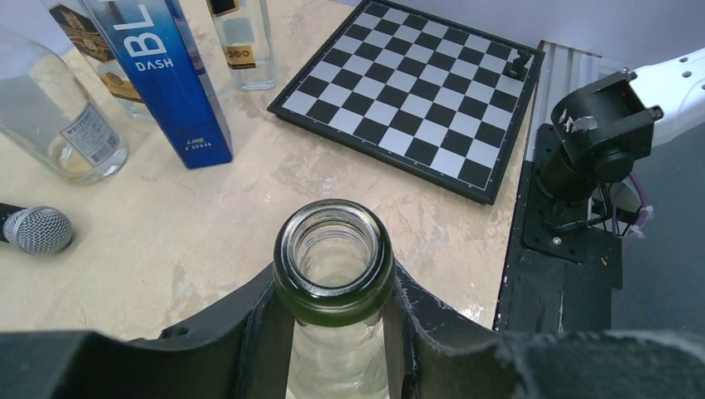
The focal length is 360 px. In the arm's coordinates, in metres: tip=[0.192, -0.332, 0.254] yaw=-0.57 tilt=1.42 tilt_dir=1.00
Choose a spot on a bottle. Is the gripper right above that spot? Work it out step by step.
Bottle: pixel (55, 124)
Going straight down, the gripper lands at: (338, 261)
Gap right in the image ≈ -0.297 m
Gap up in the image ≈ 0.204 m
Image right, in the arm's axes = (cos(yaw), sin(yaw)) = (cos(-0.57), sin(-0.57)) = (0.842, -0.540)
Image up, in the arm's axes = (-sin(yaw), cos(yaw)) = (0.540, 0.842)
Move = gap right * image right + gap up * image up = -0.297 * (0.842, -0.540) + 0.204 * (0.540, 0.842) = (-0.140, 0.332) m
Goal = tip + move = (0.192, -0.332) + (-0.140, 0.332) = (0.052, 0.000) m
Distance to move = sqrt((-0.140)^2 + 0.332^2) = 0.360 m
Lined up (within 0.02 m)? 0.360 >= 0.02, so no
